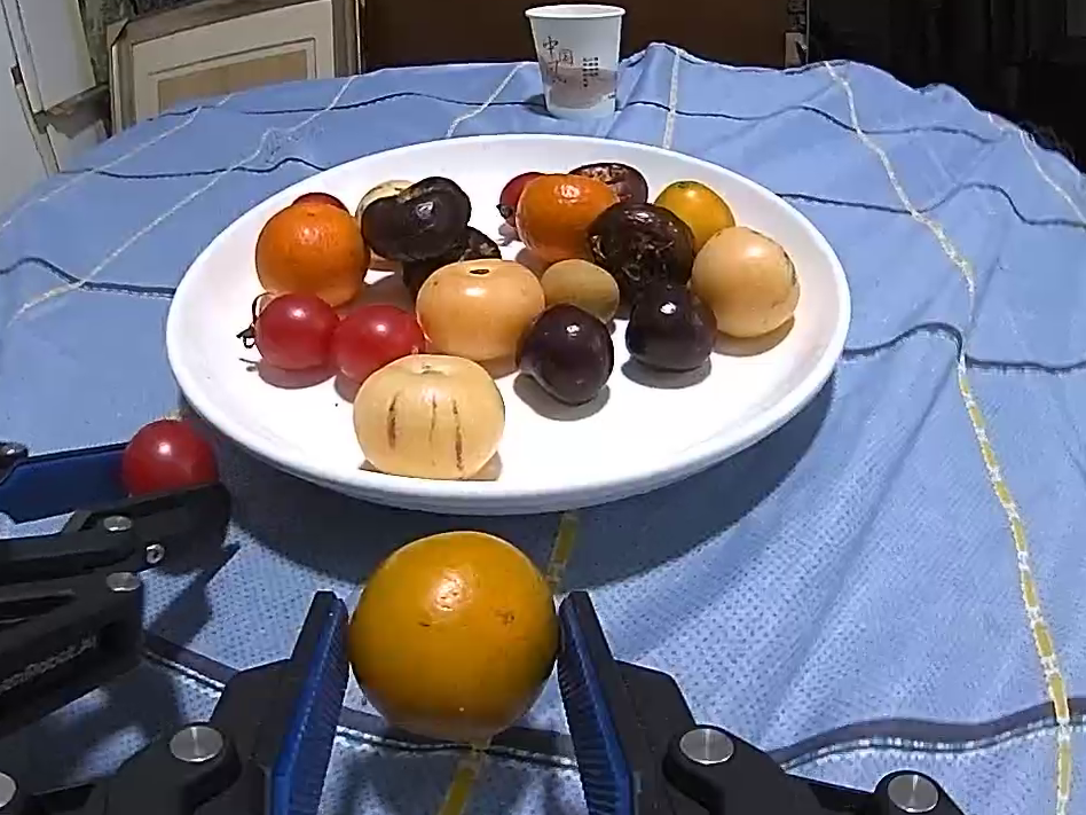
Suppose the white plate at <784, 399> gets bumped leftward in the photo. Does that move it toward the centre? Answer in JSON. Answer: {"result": "yes"}
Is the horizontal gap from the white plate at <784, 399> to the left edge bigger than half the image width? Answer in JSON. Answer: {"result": "yes"}
